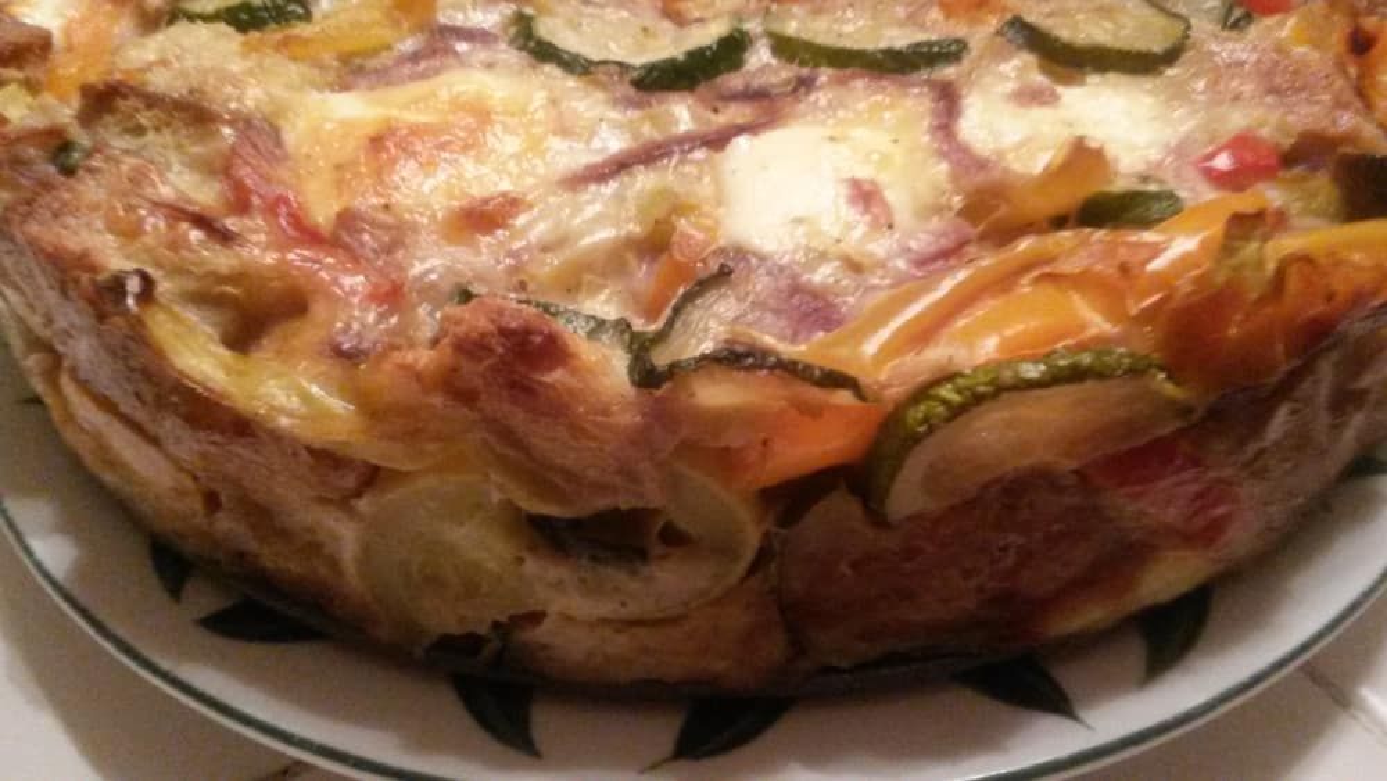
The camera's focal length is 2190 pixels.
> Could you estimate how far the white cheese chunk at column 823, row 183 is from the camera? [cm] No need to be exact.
34 cm
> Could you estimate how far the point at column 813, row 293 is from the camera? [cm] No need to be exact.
33 cm
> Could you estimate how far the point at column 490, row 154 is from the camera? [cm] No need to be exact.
35 cm
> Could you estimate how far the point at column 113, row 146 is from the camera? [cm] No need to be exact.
34 cm
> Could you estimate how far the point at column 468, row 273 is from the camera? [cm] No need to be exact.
33 cm
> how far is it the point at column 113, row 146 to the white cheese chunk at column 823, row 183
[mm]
111 mm
